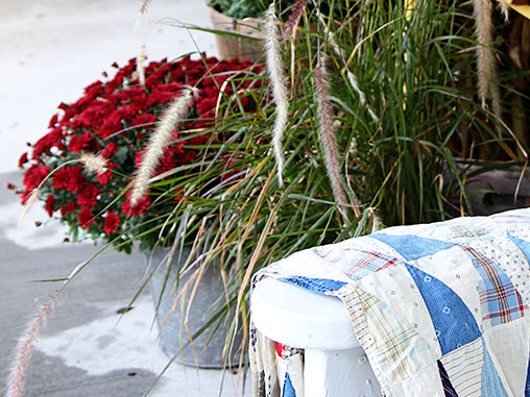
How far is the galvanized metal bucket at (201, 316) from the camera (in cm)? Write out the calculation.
Edge pixels: (186, 251), (204, 369)
Real span ≈ 22.7 cm
Span in the image = √((204 - 186)² + (369 - 251)²) = 119 px
Focal length ≈ 1040 px
Distance from the camera = focal length · real span / span in the image = 1040 · 22.7 / 119 = 198.4 cm
